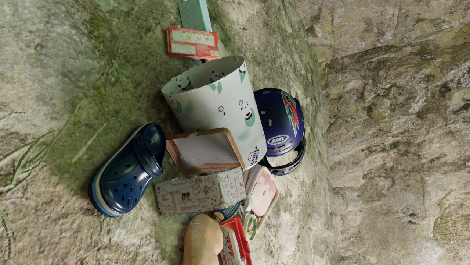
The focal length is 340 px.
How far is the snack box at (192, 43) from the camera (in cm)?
95.3
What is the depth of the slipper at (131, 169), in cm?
67.2
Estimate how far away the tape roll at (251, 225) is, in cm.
109.6
